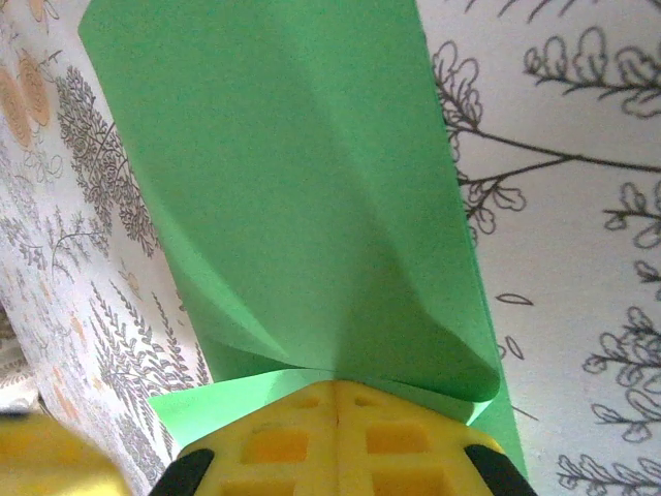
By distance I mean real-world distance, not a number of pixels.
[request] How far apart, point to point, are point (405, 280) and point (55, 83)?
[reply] 154 mm.
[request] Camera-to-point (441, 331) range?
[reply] 68 mm.
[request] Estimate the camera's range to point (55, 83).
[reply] 147 mm.
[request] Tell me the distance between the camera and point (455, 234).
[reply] 61 mm.
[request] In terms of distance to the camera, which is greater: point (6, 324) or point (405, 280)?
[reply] Point (6, 324).
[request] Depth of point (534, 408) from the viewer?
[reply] 62 mm.
